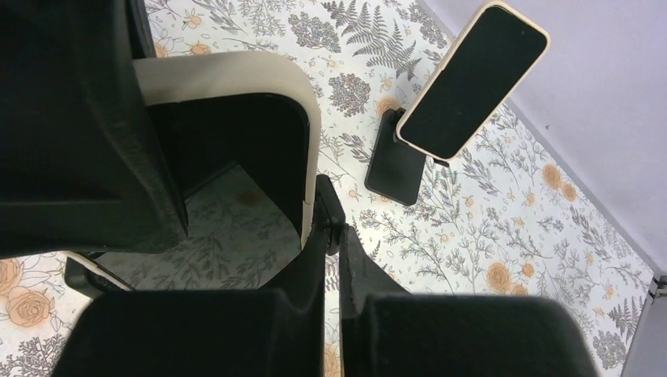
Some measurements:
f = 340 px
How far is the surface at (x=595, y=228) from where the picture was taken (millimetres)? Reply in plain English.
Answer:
About 541mm from the camera.
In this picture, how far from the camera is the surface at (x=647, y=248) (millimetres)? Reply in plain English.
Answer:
Somewhere near 578mm.
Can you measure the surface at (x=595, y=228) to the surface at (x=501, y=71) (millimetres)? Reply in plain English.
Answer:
That's roughly 386mm.
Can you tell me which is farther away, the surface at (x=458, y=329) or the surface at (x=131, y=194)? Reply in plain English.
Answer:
The surface at (x=131, y=194) lies farther out.
